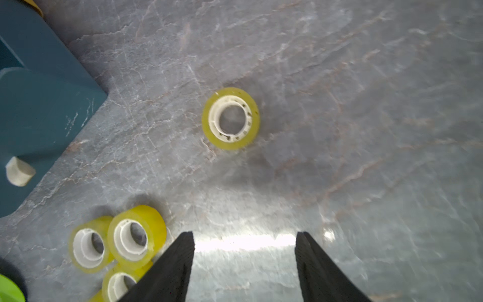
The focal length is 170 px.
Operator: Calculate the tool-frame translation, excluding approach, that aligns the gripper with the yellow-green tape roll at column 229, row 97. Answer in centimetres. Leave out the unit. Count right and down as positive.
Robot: (-1.2, -6.0)
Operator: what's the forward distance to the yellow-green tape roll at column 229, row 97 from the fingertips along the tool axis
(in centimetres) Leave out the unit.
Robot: 7.9
